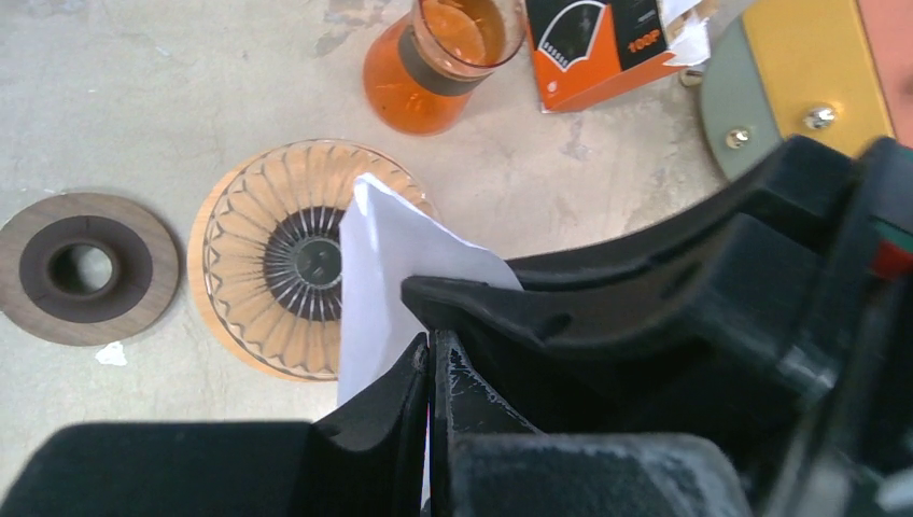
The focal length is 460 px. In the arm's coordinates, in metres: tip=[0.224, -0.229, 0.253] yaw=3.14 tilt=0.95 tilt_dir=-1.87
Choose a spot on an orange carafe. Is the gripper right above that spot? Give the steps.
Orange carafe: pixel (441, 49)
Going straight down, the gripper lands at: (439, 341)
Error right in the picture: about 0.038 m
Error up in the picture: about 0.156 m
Picture right, in the arm's axes = (cos(yaw), sin(yaw)) = (cos(3.14), sin(3.14)) = (-1.000, 0.002)
Picture up, in the arm's axes = (-sin(yaw), cos(yaw)) = (-0.002, -1.000)
Move = error right * picture right + error up * picture up = 0.038 * (-1.000, 0.002) + 0.156 * (-0.002, -1.000) = (-0.038, -0.156) m
Target = tip + move = (0.224, -0.229) + (-0.038, -0.156) = (0.186, -0.385) m
Distance to move = sqrt((-0.038)^2 + (-0.156)^2) = 0.161 m
Lined up (within 0.02 m)? 0.161 >= 0.02, so no
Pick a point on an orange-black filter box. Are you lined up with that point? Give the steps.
Orange-black filter box: pixel (600, 53)
Going straight down, the gripper lands at: (439, 341)
Error right in the picture: about 0.191 m
Error up in the picture: about 0.208 m
Picture right, in the arm's axes = (cos(yaw), sin(yaw)) = (cos(3.14), sin(3.14)) = (-1.000, 0.002)
Picture up, in the arm's axes = (-sin(yaw), cos(yaw)) = (-0.002, -1.000)
Move = error right * picture right + error up * picture up = 0.191 * (-1.000, 0.002) + 0.208 * (-0.002, -1.000) = (-0.191, -0.208) m
Target = tip + move = (0.224, -0.229) + (-0.191, -0.208) = (0.033, -0.437) m
Distance to move = sqrt((-0.191)^2 + (-0.208)^2) = 0.282 m
Lined up (within 0.02 m)? 0.282 >= 0.02, so no
